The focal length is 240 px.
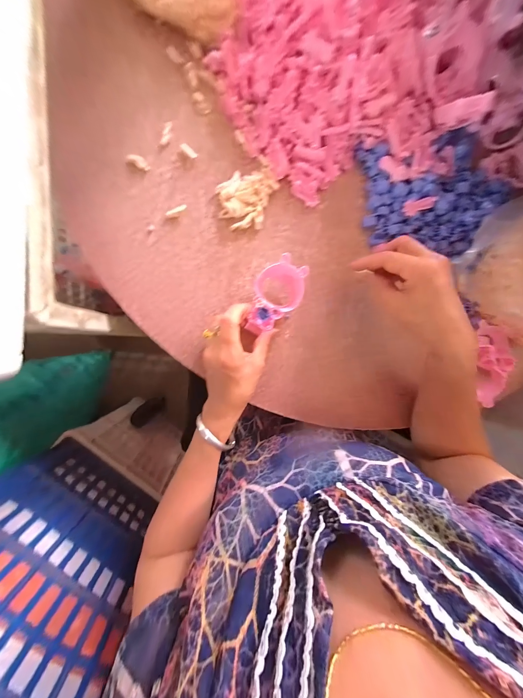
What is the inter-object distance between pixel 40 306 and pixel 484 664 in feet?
1.23

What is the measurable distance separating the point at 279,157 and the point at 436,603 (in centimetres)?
44.3

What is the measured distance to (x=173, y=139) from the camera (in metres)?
0.31

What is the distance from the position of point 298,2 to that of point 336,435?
0.51 metres

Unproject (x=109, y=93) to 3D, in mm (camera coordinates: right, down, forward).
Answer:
(-199, -334, 316)

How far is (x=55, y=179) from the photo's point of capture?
28.6 cm

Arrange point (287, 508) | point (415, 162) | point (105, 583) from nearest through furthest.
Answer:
1. point (287, 508)
2. point (415, 162)
3. point (105, 583)

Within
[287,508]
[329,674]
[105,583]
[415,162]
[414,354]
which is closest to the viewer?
[329,674]

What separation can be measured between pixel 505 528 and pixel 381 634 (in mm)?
136

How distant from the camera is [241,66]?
295mm

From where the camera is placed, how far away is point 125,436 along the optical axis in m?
0.78

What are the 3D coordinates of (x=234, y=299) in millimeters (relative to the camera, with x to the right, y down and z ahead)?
(-37, -68, 332)

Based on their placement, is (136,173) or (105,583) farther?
(105,583)

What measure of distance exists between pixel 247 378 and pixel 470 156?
0.47 m

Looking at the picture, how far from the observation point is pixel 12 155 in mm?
193

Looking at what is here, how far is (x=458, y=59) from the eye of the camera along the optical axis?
0.30 metres

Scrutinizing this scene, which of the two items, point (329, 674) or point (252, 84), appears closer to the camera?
point (329, 674)

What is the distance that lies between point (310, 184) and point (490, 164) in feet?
0.91

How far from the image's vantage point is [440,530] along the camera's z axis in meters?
0.18

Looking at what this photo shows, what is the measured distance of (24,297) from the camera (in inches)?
8.37

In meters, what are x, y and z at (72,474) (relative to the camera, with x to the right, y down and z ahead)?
(-0.439, 0.291, 0.562)

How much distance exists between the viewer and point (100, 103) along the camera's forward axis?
0.31 meters

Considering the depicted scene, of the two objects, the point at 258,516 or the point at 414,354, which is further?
the point at 414,354
